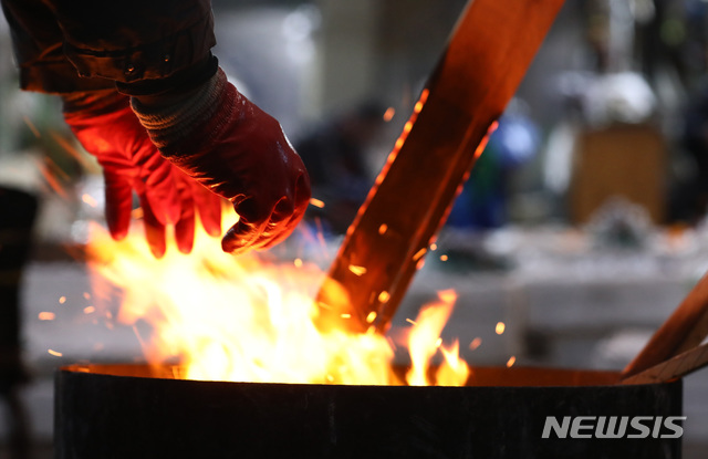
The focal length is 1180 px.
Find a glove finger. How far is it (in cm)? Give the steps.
Pixel: (185, 218)
Opposite edges: (185, 177), (185, 252)
Apparent span = 252 - 177 = 75 px
Real span ≈ 7.8 cm
Depth = focal length · real span / apparent span = 1180 · 7.8 / 75 = 122.7 cm
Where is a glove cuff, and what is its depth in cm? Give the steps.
Pixel: (180, 114)
Opposite edges: (148, 133), (227, 84)
Apparent span = √((227 - 148)² + (133 - 84)²) = 93 px
Real span ≈ 8.1 cm
Depth = focal length · real span / apparent span = 1180 · 8.1 / 93 = 102.8 cm
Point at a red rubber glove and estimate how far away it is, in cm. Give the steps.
Pixel: (235, 160)
Opposite edges: (135, 98), (294, 227)
Apparent span = √((294 - 135)² + (227 - 98)²) = 205 px
Real span ≈ 18.4 cm
Depth = focal length · real span / apparent span = 1180 · 18.4 / 205 = 105.9 cm
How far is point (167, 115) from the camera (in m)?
1.03
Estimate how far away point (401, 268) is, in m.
1.20
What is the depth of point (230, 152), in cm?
105.6
